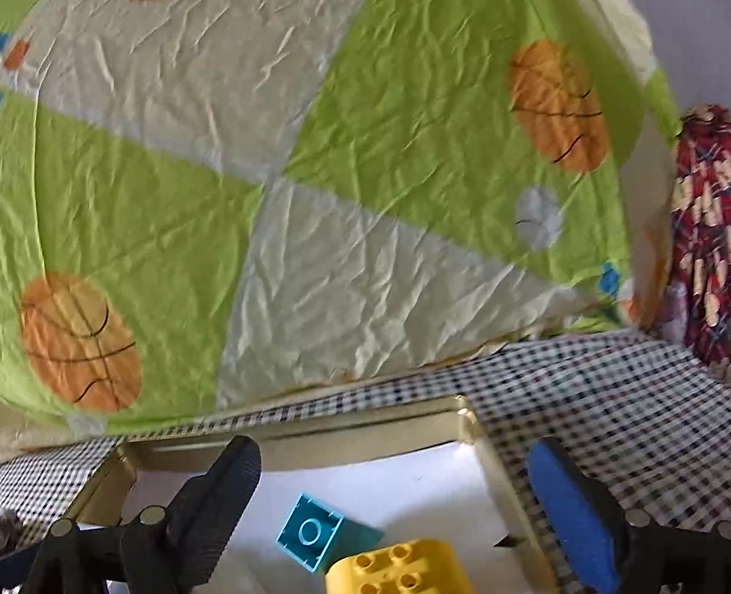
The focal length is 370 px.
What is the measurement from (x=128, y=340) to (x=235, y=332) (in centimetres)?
11.0

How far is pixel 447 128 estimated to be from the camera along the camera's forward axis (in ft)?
1.00

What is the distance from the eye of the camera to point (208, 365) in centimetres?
31.0

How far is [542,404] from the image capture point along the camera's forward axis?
0.26m

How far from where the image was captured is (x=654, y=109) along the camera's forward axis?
362 mm

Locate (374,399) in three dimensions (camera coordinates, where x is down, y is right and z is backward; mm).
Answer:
(93, 8, -325)

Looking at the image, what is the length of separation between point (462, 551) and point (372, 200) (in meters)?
0.27

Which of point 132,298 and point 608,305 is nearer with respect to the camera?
point 132,298

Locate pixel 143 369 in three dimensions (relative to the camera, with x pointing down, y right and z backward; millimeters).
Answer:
(62, -213, -296)

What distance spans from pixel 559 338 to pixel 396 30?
0.36 meters

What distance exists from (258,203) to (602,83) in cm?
43.0

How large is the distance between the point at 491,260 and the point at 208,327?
0.27 meters

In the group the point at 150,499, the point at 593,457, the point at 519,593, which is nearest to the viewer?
the point at 519,593

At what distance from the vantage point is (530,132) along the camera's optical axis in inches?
12.47

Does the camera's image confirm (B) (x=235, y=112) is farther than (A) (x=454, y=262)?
No

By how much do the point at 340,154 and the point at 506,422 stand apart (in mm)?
258

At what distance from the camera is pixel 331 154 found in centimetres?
29.3

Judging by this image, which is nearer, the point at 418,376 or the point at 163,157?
the point at 163,157

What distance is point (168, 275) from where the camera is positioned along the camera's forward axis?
28.6 cm

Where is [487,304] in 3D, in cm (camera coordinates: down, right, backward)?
(0.6, 12.0, -34.5)

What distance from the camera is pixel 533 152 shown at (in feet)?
1.05

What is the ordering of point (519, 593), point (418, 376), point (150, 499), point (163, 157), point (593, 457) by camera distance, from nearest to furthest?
point (519, 593) < point (593, 457) < point (150, 499) < point (163, 157) < point (418, 376)

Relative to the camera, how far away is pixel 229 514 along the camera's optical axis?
8.5 centimetres
